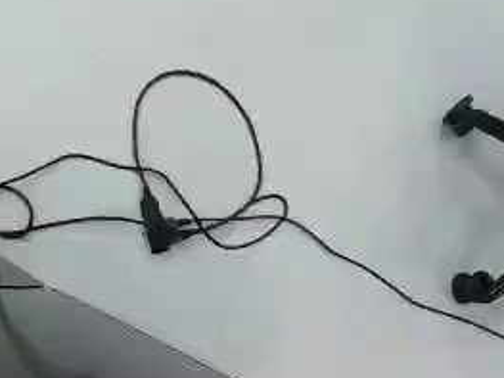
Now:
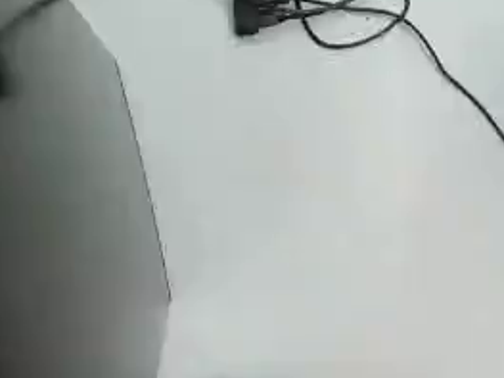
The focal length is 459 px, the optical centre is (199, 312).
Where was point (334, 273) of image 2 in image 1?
out of view
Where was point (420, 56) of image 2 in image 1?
[309, 243]
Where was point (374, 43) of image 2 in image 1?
[267, 239]
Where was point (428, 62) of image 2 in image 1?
[317, 246]
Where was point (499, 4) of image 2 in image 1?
[361, 193]
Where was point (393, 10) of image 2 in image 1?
[276, 213]
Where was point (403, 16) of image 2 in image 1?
[285, 216]
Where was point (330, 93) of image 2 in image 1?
[240, 283]
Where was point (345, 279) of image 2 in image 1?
out of view
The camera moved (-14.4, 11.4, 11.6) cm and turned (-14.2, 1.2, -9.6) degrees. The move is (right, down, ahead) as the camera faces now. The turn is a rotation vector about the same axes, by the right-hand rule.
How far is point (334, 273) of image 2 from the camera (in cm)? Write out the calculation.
Same point in image 1: out of view, so can't triangulate
Depth by eye ~ 95.2 cm
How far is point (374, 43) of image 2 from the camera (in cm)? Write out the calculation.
Same point in image 1: (267, 239)
Lens distortion: small
Corrected for the turn = (267, 239) rotated by (14.2, -1.2, 9.6) degrees = (284, 129)
Parallax in x = 284 - 374 = -90 px
Pixels from centre = 284 - 199 = 85 px
Depth = (focal length * move right - pixels from centre * move ahead) / parallax = (459 * (-14.4) - 85 * 11.6) / (-90) = (-6609.6 - 986) / (-90) = -7595.6 / (-90) = 84.4 cm
